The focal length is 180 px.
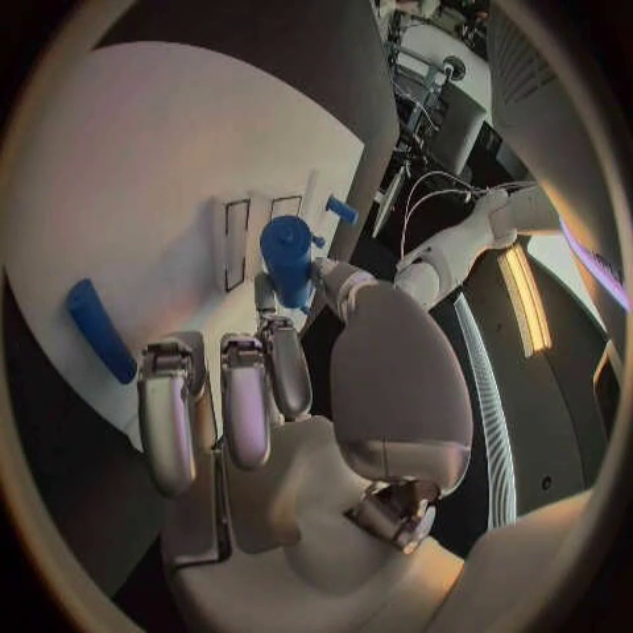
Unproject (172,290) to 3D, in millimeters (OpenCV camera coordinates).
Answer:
(-85, -13, 88)

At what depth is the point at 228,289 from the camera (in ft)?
0.40

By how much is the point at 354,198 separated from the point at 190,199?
34.5cm

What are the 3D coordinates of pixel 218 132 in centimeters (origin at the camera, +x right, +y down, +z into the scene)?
(-4.9, -7.7, 6.6)

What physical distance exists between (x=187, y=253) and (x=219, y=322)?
0.07 metres

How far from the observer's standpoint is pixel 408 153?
0.60m

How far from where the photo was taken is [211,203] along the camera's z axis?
87 mm

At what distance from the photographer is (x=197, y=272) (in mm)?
101

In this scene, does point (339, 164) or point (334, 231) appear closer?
point (339, 164)

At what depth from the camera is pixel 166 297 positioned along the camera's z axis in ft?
0.28

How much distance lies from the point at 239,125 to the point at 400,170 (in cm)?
167.2

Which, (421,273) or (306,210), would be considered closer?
(306,210)

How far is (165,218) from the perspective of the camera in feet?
0.21

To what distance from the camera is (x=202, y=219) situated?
0.284 ft

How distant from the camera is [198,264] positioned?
0.325 feet

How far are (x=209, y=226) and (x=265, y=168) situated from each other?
0.05 metres

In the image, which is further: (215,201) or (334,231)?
(334,231)

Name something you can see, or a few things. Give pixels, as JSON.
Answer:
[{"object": "blue peg", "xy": [286, 249]}]
